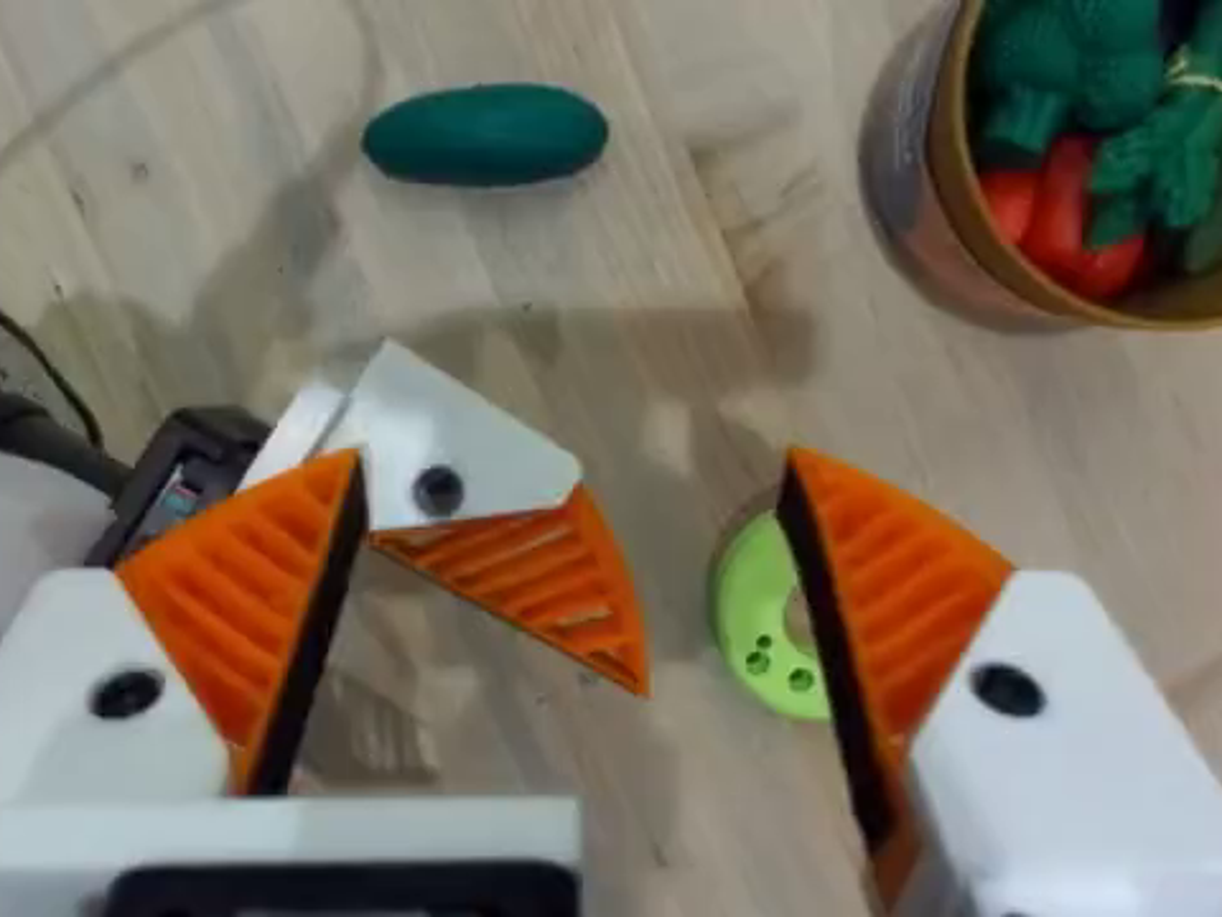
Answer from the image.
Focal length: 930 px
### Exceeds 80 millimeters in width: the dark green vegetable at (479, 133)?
No

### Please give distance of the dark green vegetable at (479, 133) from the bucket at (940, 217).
About 159 millimeters

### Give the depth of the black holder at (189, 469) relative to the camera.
About 187 millimeters

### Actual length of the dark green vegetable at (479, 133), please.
About 90 millimeters

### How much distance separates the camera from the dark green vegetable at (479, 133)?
About 332 millimeters

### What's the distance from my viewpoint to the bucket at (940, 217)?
About 299 millimeters

